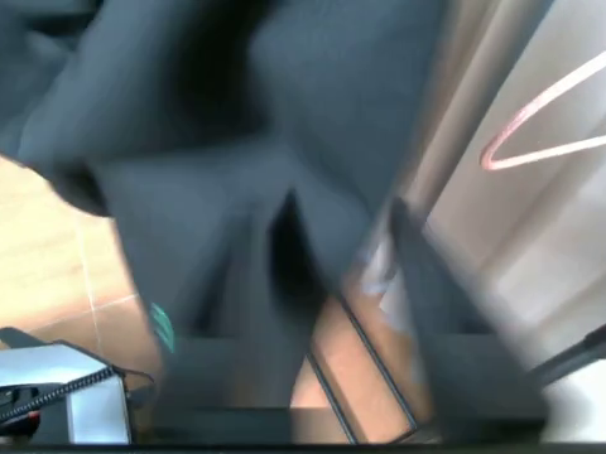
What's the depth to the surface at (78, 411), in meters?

Roughly 0.76 m

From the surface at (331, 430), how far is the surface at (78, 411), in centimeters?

Roughly 59 cm

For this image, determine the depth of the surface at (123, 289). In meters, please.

Roughly 1.18 m

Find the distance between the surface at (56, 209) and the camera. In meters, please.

Roughly 1.30 m

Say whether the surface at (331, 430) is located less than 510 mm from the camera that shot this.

Nope

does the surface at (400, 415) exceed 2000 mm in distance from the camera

Nope

